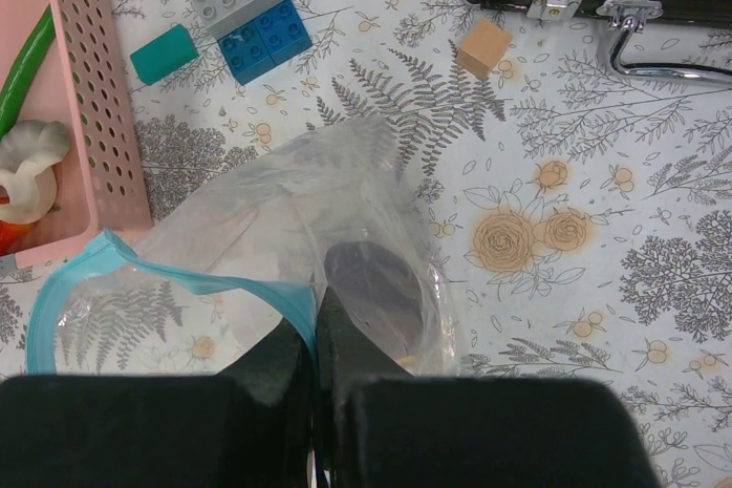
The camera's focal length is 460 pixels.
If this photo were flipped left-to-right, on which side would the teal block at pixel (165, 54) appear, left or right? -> right
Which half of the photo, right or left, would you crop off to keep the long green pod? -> right
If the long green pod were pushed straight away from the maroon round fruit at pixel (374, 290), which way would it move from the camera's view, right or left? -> left
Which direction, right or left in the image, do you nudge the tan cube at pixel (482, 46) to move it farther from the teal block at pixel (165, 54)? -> right
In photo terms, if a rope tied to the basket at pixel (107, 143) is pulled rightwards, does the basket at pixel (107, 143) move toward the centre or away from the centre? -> toward the centre
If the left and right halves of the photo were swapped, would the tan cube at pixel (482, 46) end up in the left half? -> yes
